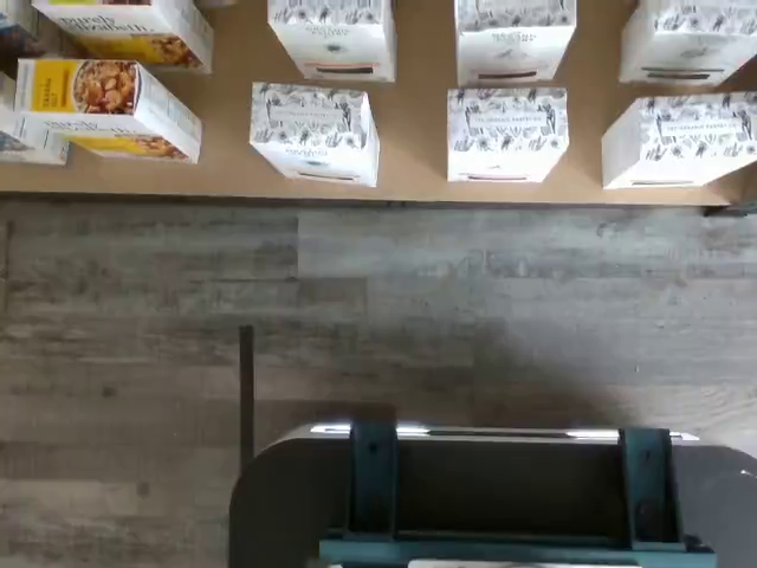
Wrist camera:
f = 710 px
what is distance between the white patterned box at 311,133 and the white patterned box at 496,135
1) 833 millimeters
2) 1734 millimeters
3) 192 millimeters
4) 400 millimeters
3)
